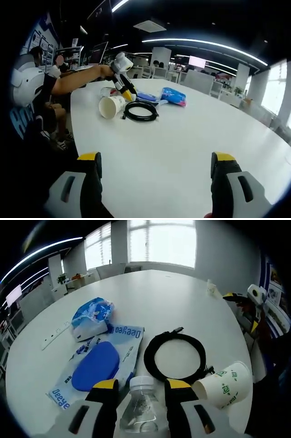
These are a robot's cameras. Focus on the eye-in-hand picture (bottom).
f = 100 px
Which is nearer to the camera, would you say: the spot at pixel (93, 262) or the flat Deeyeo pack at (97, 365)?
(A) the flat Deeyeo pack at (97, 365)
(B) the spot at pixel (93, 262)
A
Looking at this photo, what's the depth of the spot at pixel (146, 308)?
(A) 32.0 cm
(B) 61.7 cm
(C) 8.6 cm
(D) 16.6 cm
A
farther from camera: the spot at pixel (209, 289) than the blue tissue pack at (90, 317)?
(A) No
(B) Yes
B
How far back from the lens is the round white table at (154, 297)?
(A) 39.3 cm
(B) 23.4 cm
A
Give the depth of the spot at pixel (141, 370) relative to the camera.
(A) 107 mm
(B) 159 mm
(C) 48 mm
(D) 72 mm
B
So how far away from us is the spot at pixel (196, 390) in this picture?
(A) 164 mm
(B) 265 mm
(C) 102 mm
C
